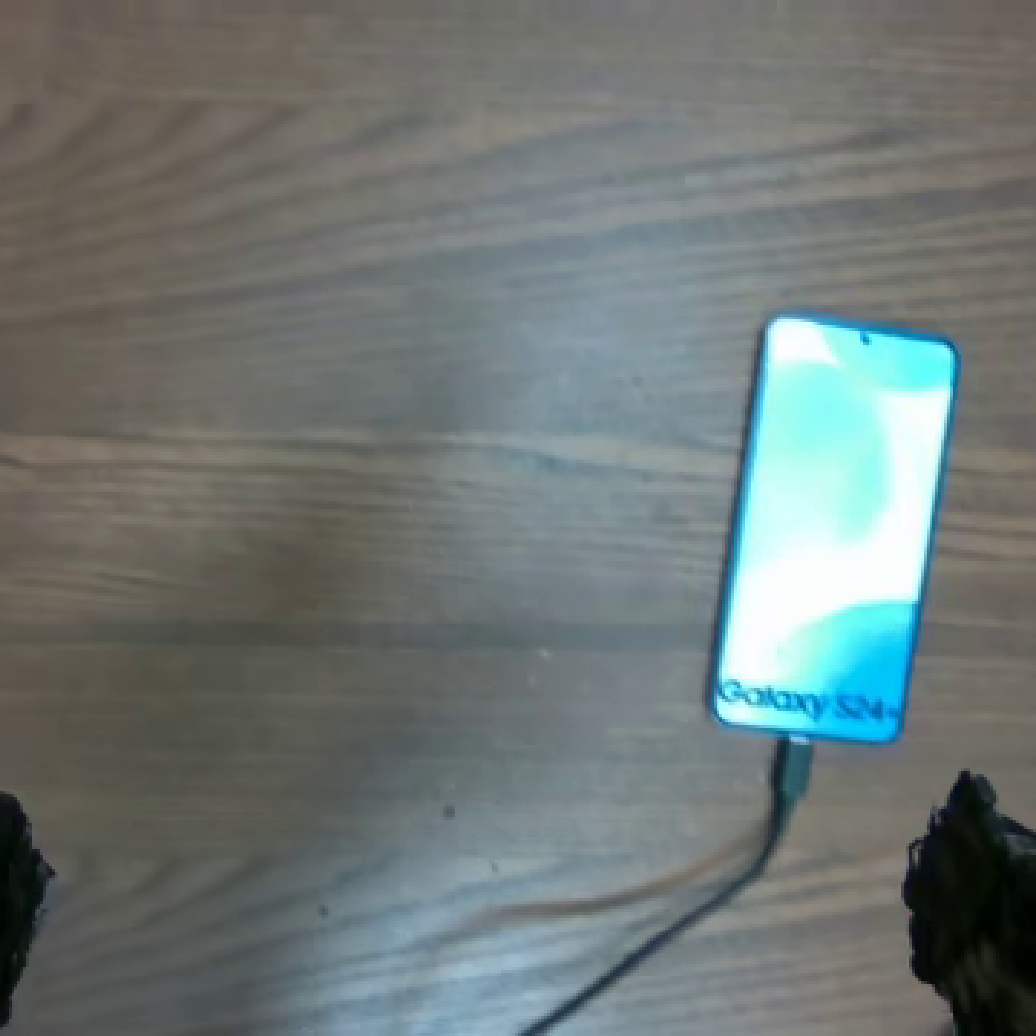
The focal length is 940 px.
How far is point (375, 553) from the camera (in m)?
0.356
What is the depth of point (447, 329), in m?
0.353
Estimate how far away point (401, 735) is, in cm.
36.0
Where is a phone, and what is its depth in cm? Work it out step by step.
Pixel: (859, 384)
Opposite edges: (802, 734), (864, 327)
Size in the image = √((864 - 802)² + (734 - 327)²) = 412 px
Real size ≈ 15.7 cm
Distance = focal length · real size / size in the image = 940 · 15.7 / 412 = 35.8 cm
